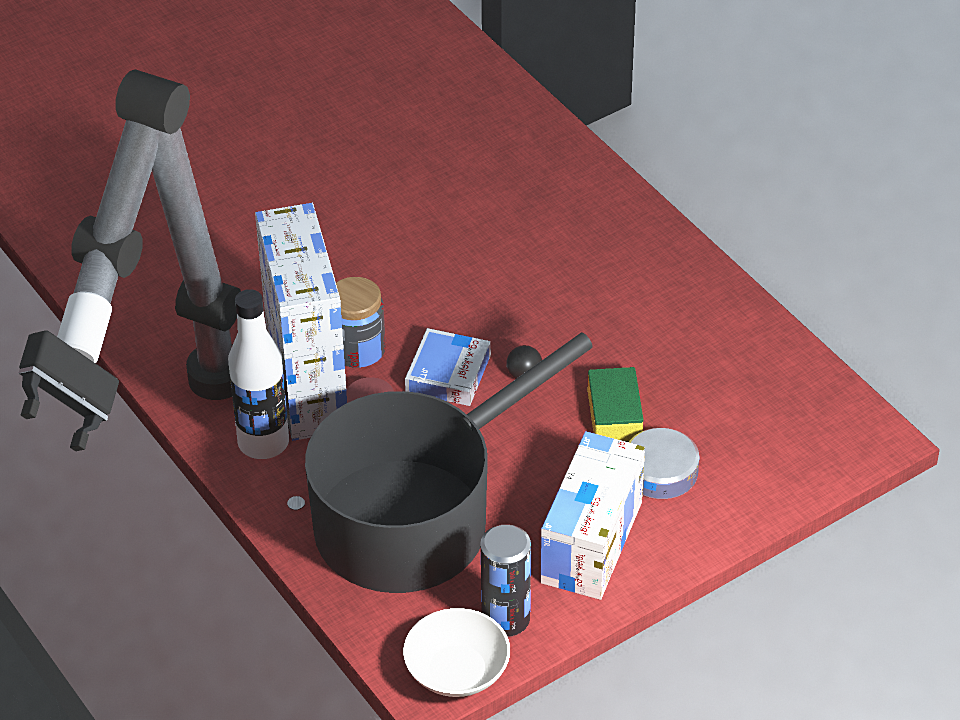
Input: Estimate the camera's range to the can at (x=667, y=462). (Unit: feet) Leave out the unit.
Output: 9.5
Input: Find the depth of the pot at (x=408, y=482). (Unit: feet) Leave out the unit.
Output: 9.6
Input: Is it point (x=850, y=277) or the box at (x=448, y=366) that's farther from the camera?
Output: point (x=850, y=277)
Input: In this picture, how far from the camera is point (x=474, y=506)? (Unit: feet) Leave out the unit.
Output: 9.1
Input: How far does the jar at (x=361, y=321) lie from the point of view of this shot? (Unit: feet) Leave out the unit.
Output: 9.8
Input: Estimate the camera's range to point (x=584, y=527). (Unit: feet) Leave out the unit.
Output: 9.0
